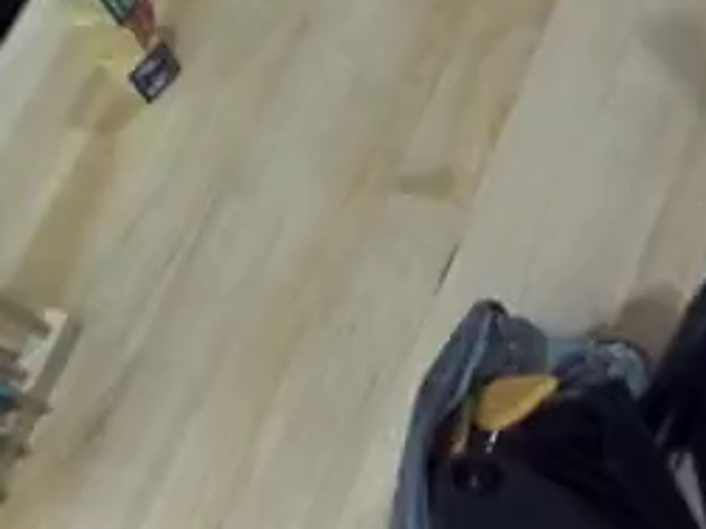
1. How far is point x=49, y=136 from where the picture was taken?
61.2 cm.
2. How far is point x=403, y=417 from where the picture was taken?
49.5 cm.
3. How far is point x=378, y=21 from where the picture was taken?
59.5 cm.
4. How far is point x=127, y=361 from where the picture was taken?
54.1 cm.
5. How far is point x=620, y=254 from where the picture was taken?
50.5 cm.
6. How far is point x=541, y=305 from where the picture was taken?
50.3 cm.
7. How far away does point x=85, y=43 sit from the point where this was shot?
63.5 cm.
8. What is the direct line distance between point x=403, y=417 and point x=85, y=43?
30.9 cm.
